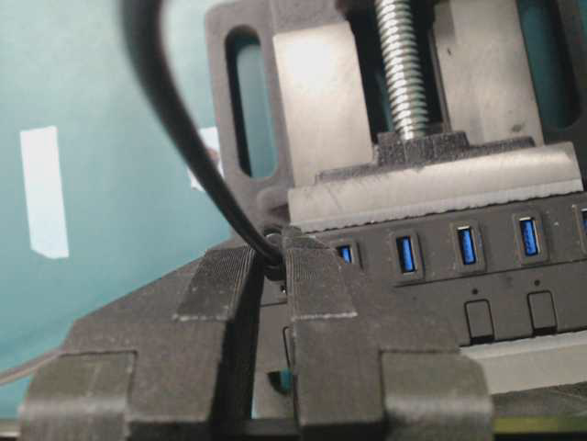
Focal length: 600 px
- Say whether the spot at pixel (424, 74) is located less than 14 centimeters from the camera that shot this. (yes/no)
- no
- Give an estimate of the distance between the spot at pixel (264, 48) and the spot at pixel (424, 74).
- approximately 7.1 centimeters
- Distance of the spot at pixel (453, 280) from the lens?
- approximately 20.1 centimeters
